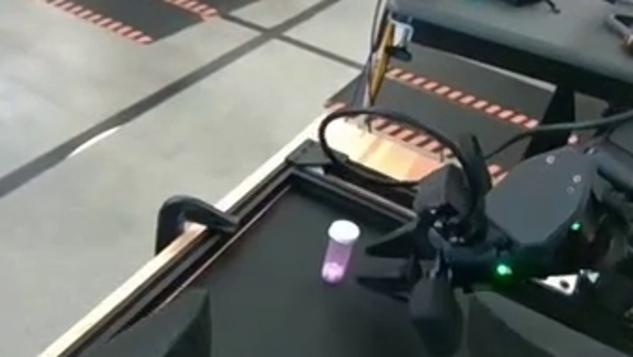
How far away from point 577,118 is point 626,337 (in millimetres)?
540

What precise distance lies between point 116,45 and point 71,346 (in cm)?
243.6

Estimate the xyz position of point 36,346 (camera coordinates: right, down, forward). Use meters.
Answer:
(-0.671, 0.402, 1.391)

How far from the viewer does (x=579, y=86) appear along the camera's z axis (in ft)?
2.83

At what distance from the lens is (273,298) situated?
0.57 m

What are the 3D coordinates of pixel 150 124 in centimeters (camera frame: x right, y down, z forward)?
(-61.9, -19.9, 222.9)

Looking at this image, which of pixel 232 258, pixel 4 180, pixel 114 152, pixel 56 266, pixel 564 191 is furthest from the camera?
pixel 114 152

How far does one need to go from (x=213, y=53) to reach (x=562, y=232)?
8.294ft

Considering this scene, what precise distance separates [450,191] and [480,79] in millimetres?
2664

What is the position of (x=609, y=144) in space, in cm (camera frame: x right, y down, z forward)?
(22.3, -2.5, 47.3)

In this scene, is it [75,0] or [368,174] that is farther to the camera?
[75,0]

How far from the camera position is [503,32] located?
870mm

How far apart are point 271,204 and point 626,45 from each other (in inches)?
22.87

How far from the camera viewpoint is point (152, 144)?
2134 millimetres

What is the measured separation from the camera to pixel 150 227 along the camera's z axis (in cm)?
179.3

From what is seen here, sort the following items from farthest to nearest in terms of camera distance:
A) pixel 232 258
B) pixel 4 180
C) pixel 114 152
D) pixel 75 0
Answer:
pixel 75 0 > pixel 114 152 > pixel 4 180 > pixel 232 258

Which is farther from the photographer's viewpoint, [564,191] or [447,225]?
[447,225]

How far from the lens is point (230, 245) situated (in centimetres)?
61.3

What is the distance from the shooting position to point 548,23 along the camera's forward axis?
914 millimetres

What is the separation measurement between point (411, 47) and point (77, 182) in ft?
4.38

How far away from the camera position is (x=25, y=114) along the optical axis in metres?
2.14

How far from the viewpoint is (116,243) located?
1.71 m

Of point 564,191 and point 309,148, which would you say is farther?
point 309,148
